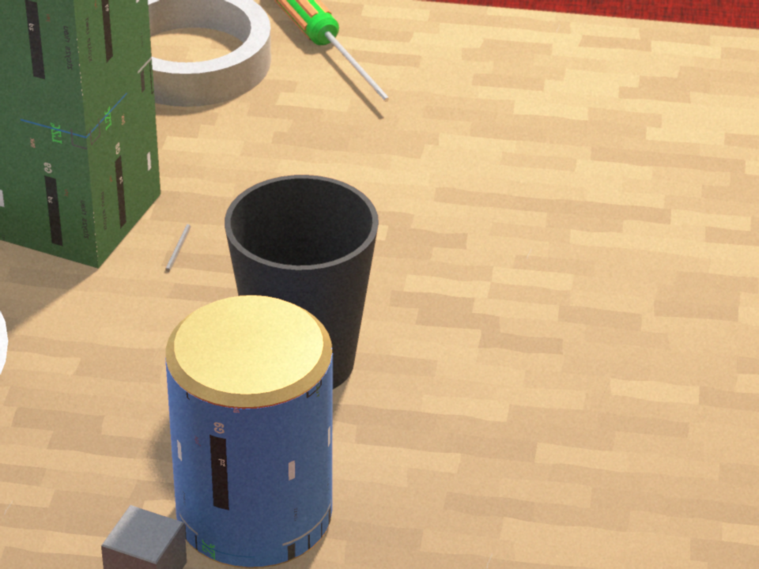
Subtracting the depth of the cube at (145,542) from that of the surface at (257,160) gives 271 millimetres.
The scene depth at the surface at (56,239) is 1129 millimetres.
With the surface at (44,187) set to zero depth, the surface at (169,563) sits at -164 millimetres.
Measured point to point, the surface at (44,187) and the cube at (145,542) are 250 millimetres apart.
